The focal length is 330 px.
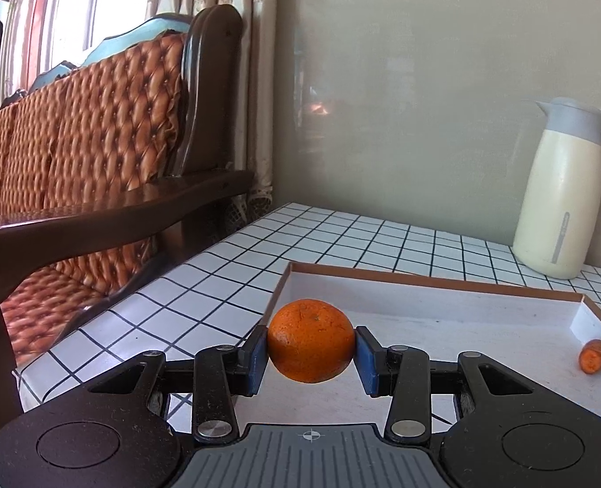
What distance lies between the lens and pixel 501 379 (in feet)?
0.248

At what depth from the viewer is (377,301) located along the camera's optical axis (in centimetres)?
30.4

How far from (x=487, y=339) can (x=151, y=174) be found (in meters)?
0.546

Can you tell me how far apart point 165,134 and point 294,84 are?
0.278m

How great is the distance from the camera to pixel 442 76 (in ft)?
1.652

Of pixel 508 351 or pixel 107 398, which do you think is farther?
pixel 508 351

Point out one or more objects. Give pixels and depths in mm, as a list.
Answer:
- orange (310, 339): 128 mm
- wooden sofa (91, 135): 601 mm

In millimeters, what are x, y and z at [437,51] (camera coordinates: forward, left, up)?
(490, -245, 354)

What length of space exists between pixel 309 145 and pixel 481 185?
34.6 centimetres

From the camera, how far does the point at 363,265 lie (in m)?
0.417

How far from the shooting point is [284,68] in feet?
2.021

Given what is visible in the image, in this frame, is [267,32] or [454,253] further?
[267,32]

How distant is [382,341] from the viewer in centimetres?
27.2

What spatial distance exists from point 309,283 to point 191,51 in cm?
46.5

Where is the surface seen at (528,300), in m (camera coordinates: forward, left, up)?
(0.276, -0.233, -0.056)

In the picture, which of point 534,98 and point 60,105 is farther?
point 60,105

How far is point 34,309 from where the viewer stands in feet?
1.632

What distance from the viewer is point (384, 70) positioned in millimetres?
545
